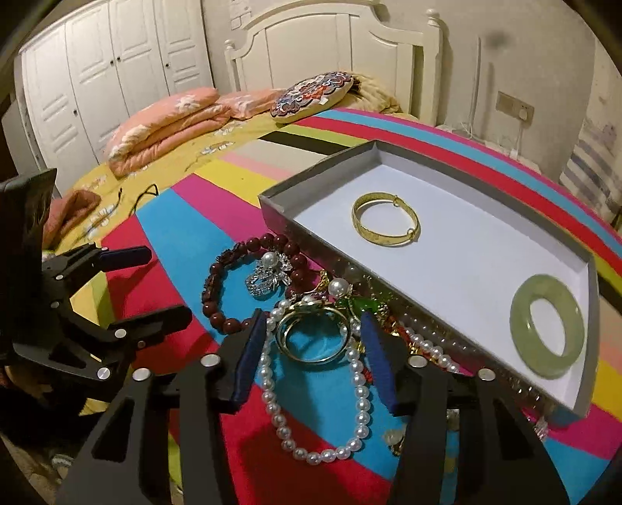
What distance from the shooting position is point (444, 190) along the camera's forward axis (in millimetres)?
225

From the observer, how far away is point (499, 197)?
18.1 cm

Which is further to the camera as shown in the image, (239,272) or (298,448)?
(239,272)

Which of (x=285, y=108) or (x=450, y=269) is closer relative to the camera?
(x=450, y=269)

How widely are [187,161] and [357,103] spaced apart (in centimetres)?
70.9

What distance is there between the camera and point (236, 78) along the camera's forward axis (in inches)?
56.53

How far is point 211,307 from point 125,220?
241mm

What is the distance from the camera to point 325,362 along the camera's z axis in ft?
0.41

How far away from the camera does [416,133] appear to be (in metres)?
0.36

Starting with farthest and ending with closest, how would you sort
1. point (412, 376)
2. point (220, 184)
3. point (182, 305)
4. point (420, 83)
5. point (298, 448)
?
point (420, 83) > point (220, 184) > point (182, 305) > point (298, 448) > point (412, 376)

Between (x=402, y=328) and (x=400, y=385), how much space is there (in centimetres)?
7.1

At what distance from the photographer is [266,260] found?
6.66 inches

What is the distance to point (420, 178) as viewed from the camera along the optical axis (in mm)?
242

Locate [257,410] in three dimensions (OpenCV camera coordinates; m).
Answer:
(-0.030, 0.085, 0.110)

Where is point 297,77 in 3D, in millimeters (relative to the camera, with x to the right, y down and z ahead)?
(-94, -1083, 1157)

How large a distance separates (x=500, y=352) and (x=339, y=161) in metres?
0.23

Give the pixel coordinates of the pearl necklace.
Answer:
[319, 388]

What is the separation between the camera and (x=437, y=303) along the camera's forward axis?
143mm
